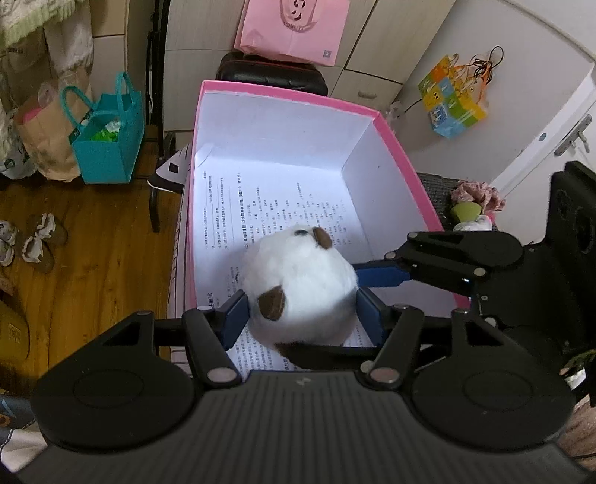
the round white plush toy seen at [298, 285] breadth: 6 centimetres
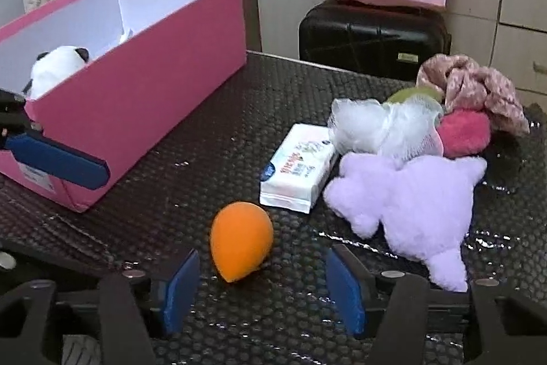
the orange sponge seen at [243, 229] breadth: 4 centimetres
